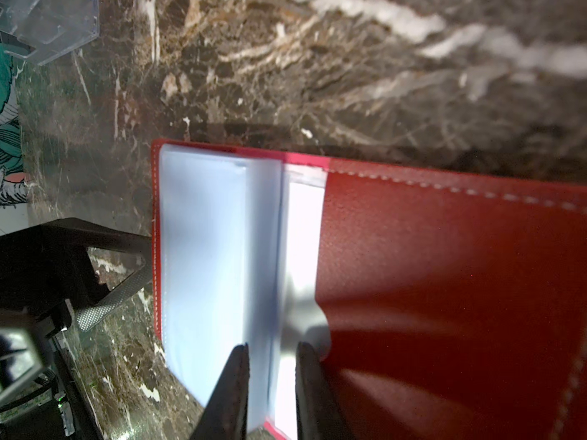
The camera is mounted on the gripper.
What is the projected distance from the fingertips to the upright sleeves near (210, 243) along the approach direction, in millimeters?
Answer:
22 mm
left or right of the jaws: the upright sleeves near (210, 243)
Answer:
Left
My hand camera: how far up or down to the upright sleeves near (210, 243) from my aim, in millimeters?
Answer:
28 mm up
